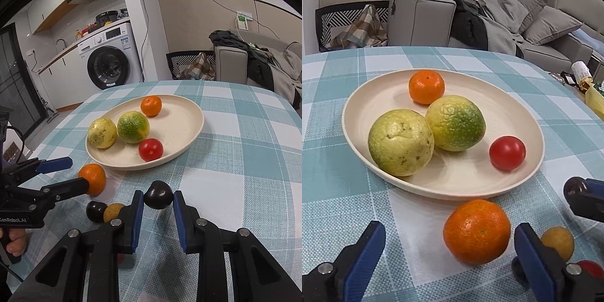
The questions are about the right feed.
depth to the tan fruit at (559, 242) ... 13 cm.
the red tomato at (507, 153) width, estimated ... 3 cm.
